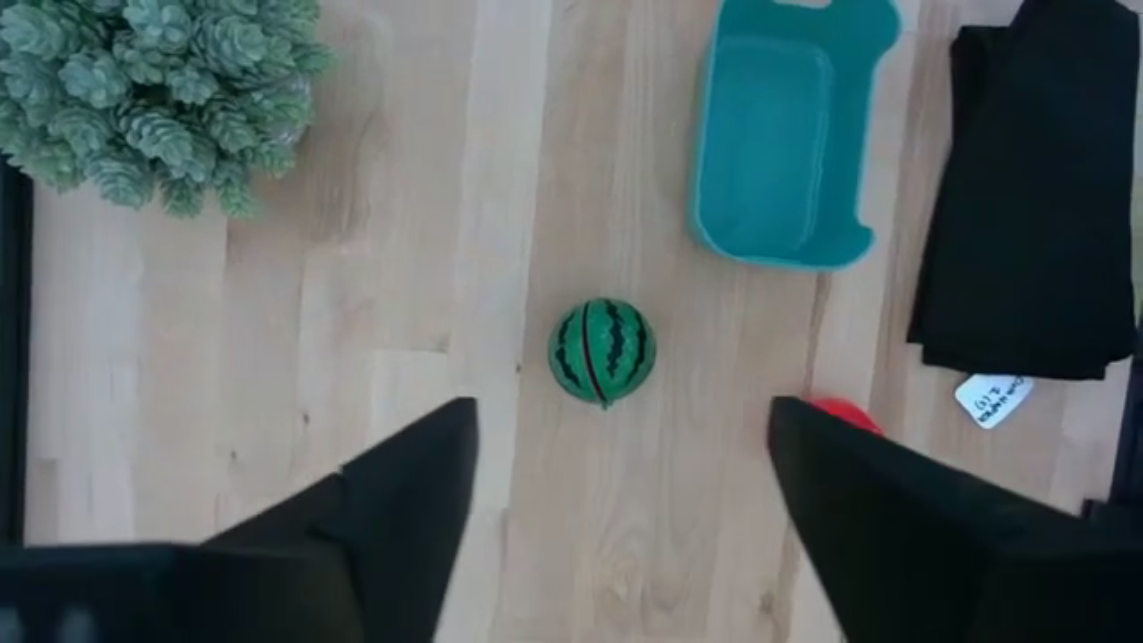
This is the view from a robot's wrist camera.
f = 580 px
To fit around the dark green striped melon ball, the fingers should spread 60 millimetres.
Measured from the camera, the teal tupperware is 367 millimetres away.
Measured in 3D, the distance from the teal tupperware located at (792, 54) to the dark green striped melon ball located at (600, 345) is 227 millimetres.
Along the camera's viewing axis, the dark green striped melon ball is 320 millimetres out.
